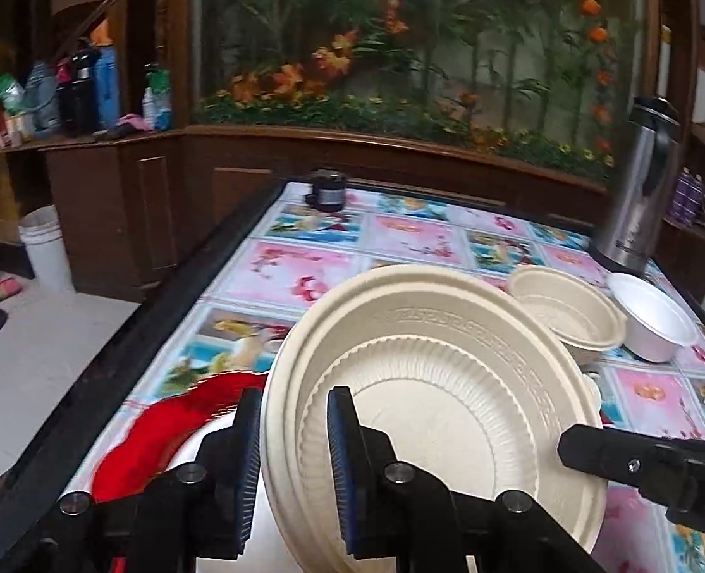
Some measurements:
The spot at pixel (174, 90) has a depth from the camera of 123 cm.
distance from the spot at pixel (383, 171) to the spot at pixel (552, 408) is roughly 128 cm
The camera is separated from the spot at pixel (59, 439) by 21 cm.
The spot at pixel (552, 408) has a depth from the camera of 16 cm.
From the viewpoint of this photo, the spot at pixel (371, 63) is 123 cm away.
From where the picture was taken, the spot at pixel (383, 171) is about 135 cm away.
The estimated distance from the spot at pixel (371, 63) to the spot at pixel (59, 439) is 139 cm.
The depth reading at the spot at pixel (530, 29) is 111 cm.
